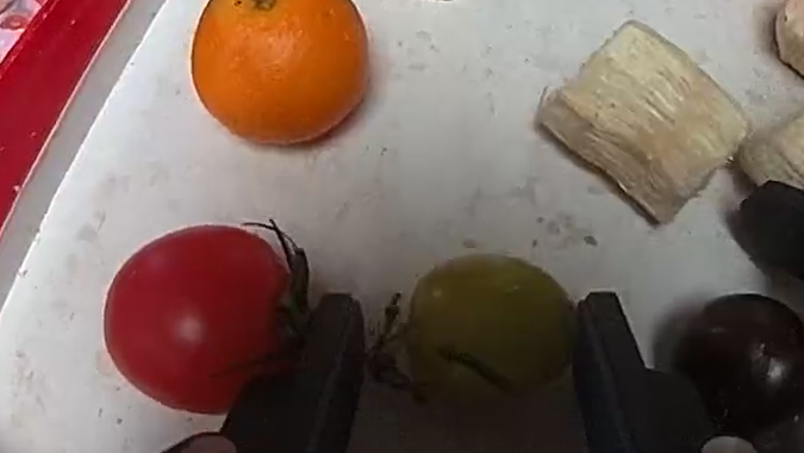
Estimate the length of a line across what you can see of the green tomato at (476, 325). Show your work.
Real size ≈ 2.3 cm
Endpoints: (476, 254), (476, 401)
Size in pixels = 401 − 254 = 147 px
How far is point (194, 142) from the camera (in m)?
0.142
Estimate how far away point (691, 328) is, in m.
0.117
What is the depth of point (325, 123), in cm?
13.6
